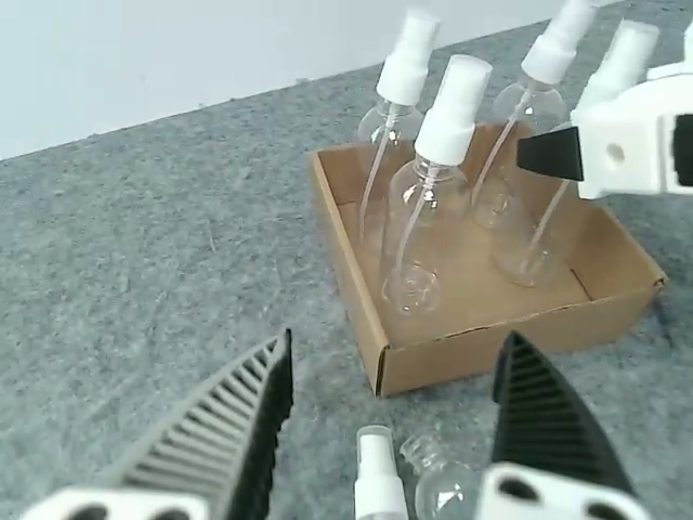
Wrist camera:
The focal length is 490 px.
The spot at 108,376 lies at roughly 317 mm from the camera.
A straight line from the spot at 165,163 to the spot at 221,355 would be 242 mm long.
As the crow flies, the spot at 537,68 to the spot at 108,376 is 335 mm.
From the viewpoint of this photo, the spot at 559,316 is 278 mm away.
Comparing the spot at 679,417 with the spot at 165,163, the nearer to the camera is the spot at 679,417.
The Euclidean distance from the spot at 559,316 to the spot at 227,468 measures 241 mm.
